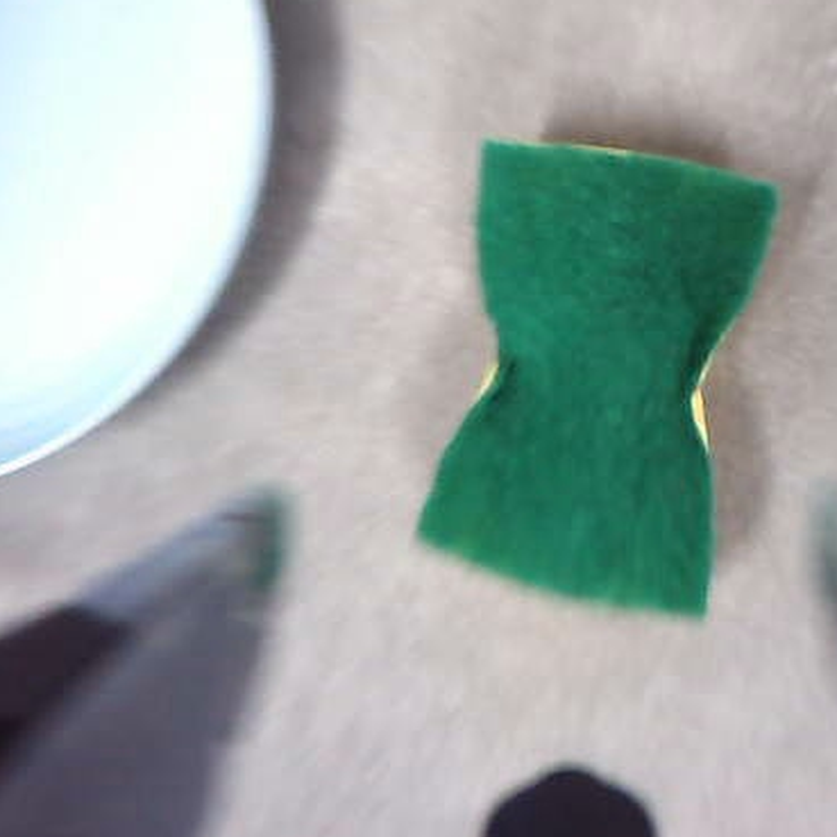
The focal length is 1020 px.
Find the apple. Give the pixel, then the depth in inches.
I can't see the apple here.
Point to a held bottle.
I can't find the held bottle in this picture.
Give a pixel on a plate, and its distance along the optical axis in inches.
3,112, 11.1 inches
